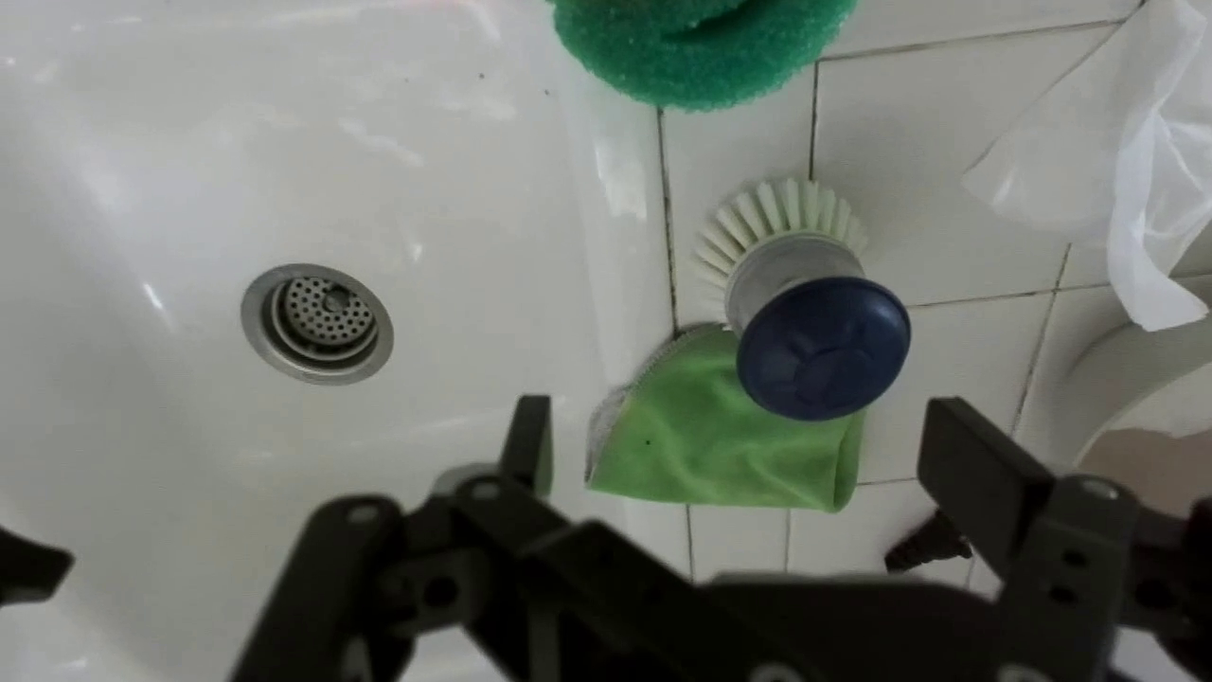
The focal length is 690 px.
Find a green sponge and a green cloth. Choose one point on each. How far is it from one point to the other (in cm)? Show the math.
Green sponge: at (692, 55), depth ≈ 20.6 cm
Green cloth: at (696, 448), depth ≈ 32.4 cm
Difference in the image plane ≈ 13.6 cm
Depth difference = 32.4 − 20.6 = 11.8 cm
Total distance = √(difference in the image plane² + depth difference²) = √(13.6² + 11.8²) = 18.0 cm
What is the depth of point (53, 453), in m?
0.462
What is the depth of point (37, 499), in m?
0.452
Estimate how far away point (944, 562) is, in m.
0.408
